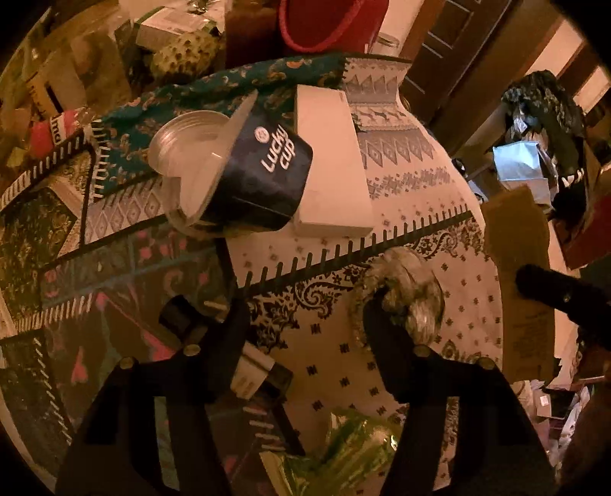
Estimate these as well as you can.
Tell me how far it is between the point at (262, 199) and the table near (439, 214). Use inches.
6.1
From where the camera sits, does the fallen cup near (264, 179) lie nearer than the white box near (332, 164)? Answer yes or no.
yes
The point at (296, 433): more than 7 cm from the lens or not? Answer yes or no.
yes
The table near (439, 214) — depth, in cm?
17.5
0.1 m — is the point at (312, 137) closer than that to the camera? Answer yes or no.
no
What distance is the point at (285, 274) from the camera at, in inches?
5.5
